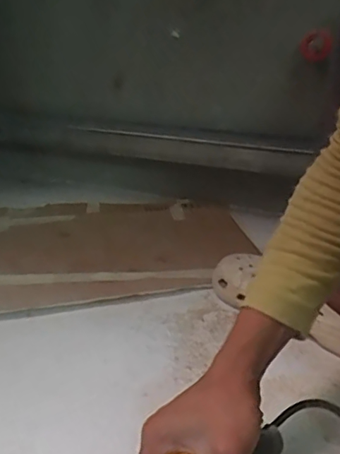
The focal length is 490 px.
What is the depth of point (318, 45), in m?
0.767
